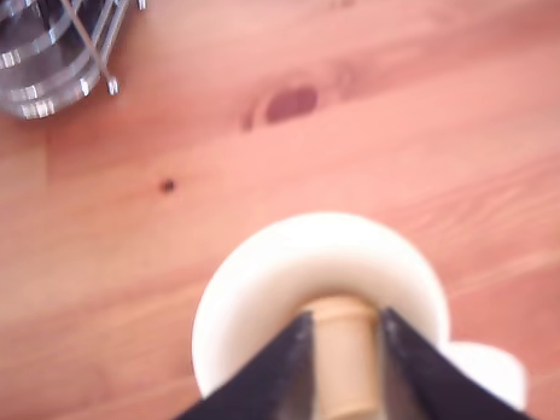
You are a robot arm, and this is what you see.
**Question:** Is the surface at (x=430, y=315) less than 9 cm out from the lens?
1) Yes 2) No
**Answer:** 2

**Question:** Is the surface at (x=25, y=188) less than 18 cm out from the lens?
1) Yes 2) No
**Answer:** 2

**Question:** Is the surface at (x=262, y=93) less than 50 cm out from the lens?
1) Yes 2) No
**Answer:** 1

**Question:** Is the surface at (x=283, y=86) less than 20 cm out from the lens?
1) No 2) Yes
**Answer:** 1

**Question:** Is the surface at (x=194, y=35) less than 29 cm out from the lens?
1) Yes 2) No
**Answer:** 2

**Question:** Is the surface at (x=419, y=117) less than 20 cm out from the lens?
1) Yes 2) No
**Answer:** 2

